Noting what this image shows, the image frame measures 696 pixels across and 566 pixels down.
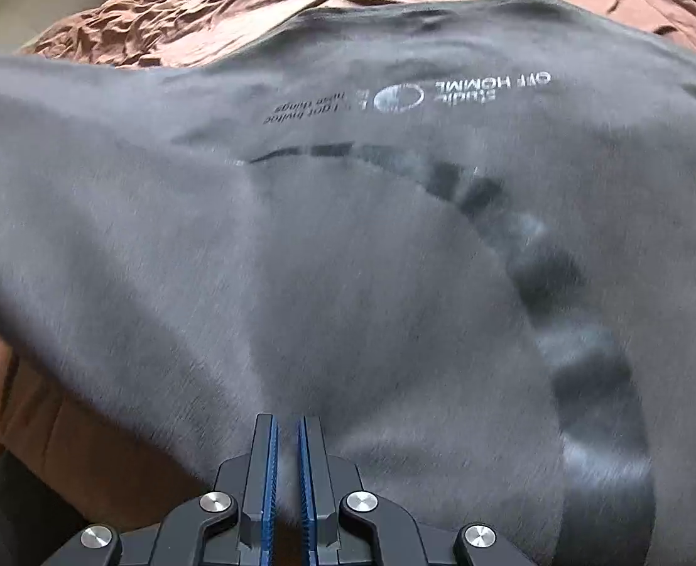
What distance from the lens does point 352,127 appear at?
0.620 feet

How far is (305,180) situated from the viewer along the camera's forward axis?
175mm

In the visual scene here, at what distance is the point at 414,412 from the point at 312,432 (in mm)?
31

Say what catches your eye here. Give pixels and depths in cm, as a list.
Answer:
- dark grey garment (352, 255): 14.5 cm

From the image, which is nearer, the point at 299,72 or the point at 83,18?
the point at 299,72

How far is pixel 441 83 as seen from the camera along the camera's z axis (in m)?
0.190

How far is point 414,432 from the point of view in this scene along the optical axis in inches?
4.27

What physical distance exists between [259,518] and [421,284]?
8.8cm

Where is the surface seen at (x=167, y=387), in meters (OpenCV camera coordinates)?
(-0.056, 0.032, 0.113)

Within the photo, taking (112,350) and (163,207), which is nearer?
(112,350)

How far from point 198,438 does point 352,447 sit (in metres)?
0.046

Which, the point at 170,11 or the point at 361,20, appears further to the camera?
the point at 170,11

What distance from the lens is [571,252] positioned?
4.74 inches

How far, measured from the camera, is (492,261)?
13.0 centimetres

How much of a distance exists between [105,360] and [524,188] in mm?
162

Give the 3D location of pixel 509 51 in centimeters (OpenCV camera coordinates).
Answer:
(9.9, -13.5, 19.1)

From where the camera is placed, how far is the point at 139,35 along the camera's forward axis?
56.4cm

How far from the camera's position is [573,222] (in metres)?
0.126
